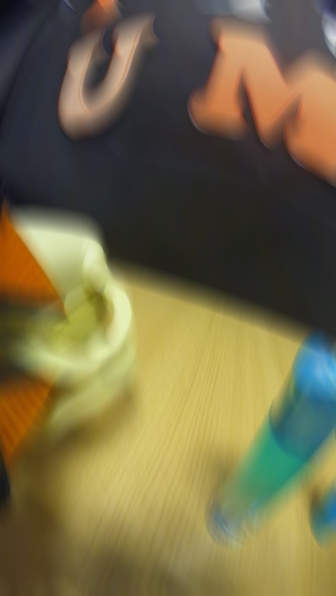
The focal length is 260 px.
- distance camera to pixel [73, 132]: 53.6 cm
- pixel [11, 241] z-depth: 8.1 cm
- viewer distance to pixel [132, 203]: 57.1 cm
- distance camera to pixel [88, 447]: 17.7 cm
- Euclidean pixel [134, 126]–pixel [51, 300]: 54.7 cm
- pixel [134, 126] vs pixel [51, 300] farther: pixel [134, 126]
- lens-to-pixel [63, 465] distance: 15.2 cm
